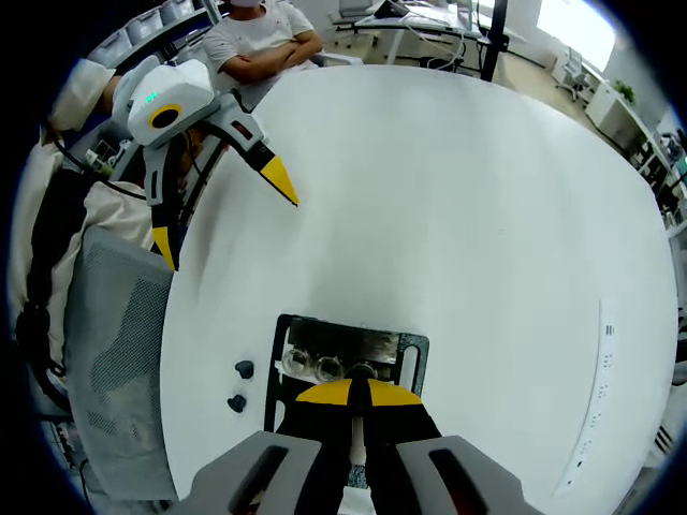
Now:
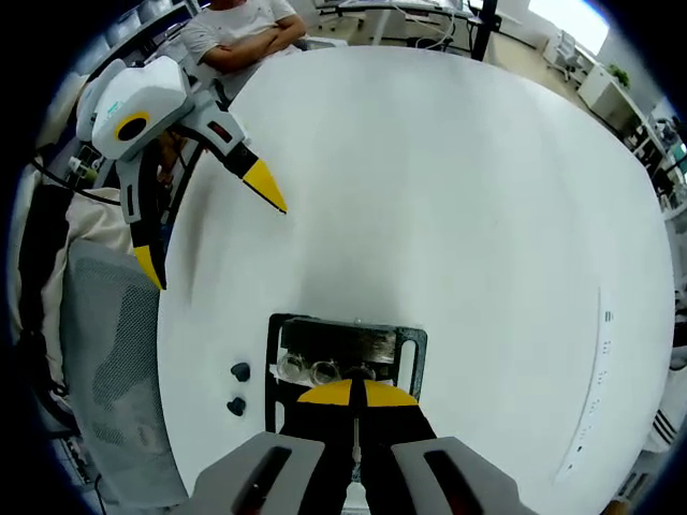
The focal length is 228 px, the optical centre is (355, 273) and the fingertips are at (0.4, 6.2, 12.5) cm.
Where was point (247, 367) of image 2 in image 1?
[251, 365]
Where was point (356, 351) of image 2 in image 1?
[361, 349]
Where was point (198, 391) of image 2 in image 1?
[197, 387]
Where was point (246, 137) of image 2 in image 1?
[265, 137]
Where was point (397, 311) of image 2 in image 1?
[401, 317]
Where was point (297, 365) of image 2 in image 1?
[302, 362]
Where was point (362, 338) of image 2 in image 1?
[366, 338]
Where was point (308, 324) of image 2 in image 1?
[315, 324]
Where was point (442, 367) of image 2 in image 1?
[443, 373]
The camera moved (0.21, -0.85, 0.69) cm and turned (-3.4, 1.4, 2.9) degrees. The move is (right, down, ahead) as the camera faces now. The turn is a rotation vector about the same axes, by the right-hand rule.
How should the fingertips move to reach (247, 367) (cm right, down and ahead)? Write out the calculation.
Match in image 1: (251, 365)
Lens distortion: too large to triangulate
Depth ≈ 18.7 cm
Right of the camera ≈ -10.3 cm
Down from the camera ≈ 9.0 cm
Offset = (right, down, depth) − fingertips = (-10.3, 9.0, 18.7) − (0.4, 6.2, 12.5) = (-10.7, 2.8, 6.2) cm
Between the fingers? no
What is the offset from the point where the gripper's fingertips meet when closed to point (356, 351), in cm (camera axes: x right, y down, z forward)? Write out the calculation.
Match in image 1: (361, 349)
Lens distortion: small
Corrected for the turn = (361, 349) rotated by (3.4, -1.4, -2.9) degrees = (359, 334)
Parallax in y = 334 − 351 = -17 px
Pixels from centre = 334 − 273 = 61 px
Depth = (focal length × move down − pixels from centre × move ahead) ÷ parallax = (228 × (-0.85) − 61 × 0.69) ÷ (-17) = (-193.8 − 42.09) ÷ (-17) = -235.89 ÷ (-17) = 13.9 cm
Right of the camera ≈ 0.1 cm
Down from the camera ≈ 5.0 cm
Offset = (right, down, depth) − fingertips = (0.1, 5.0, 13.9) − (0.4, 6.2, 12.5) = (-0.3, -1.2, 1.4) cm
Between the fingers? maybe
